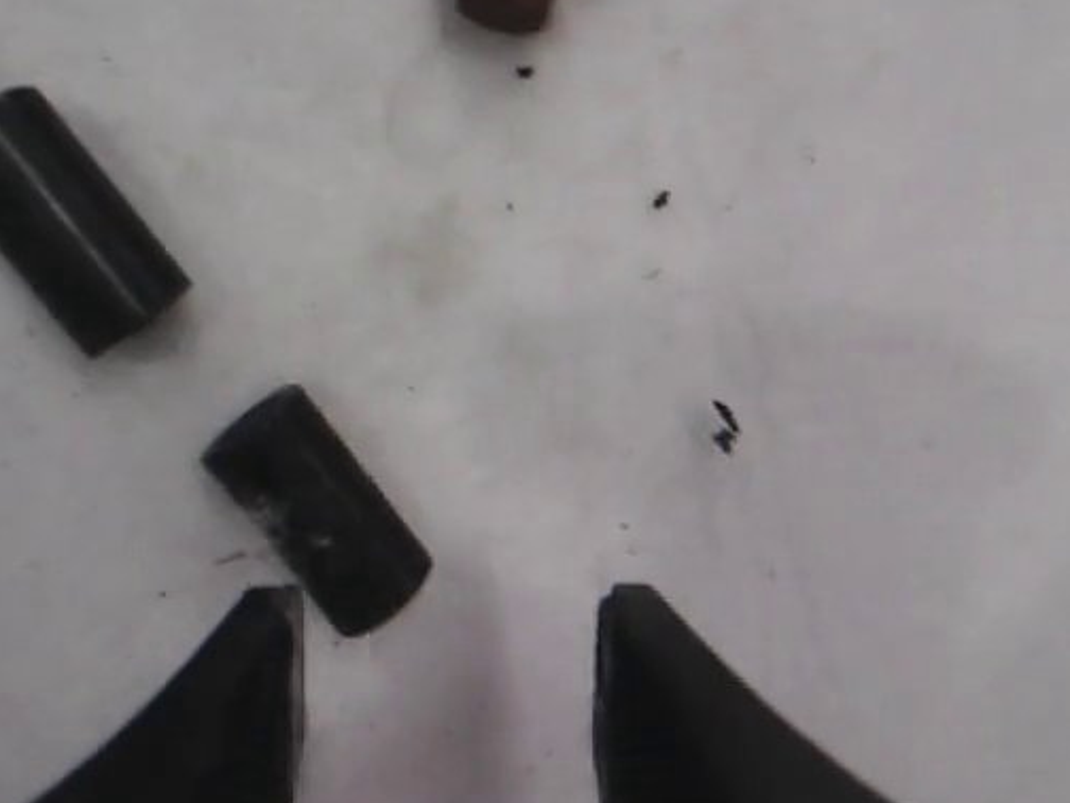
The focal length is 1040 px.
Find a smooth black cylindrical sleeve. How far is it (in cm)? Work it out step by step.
Pixel: (9, 158)
Edges: (8, 258), (106, 177)
Apparent size = sqrt((106 - 8)**2 + (258 - 177)**2) = 127 px
Real size ~ 1.7 cm
Distance = focal length * real size / apparent size = 1040 * 1.7 / 127 = 13.9 cm
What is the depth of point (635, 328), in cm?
16.9
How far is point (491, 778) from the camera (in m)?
0.178
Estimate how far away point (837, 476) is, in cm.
17.9
